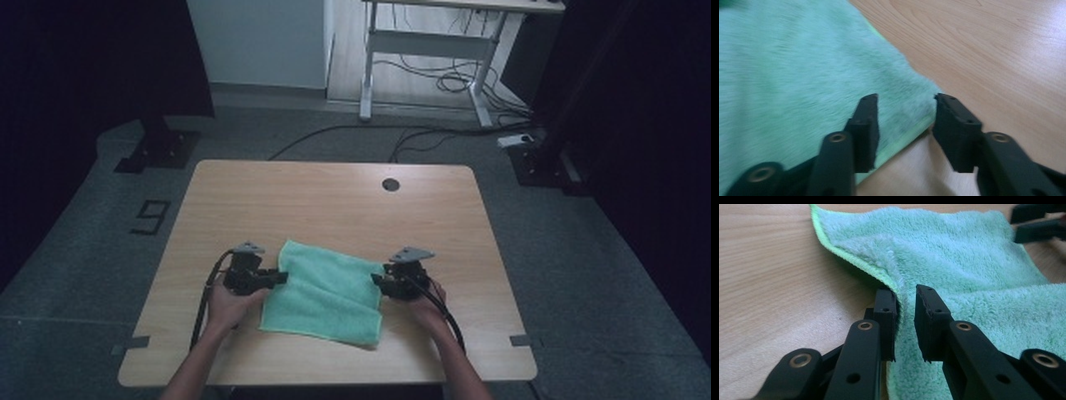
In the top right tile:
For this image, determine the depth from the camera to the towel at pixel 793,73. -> Looks like 0.134 m.
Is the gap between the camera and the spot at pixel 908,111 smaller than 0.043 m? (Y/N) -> N.
